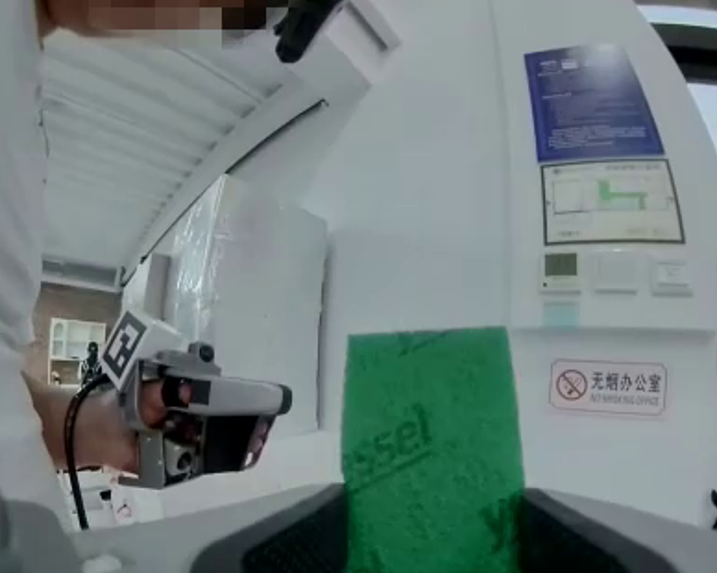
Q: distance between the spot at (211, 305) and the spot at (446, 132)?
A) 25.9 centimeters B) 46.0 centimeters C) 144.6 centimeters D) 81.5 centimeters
D)
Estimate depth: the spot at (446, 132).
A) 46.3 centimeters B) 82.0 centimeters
B)
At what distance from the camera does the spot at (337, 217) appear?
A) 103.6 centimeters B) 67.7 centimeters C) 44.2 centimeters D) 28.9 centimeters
A)
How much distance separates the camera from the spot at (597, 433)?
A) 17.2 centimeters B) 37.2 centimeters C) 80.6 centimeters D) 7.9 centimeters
B)
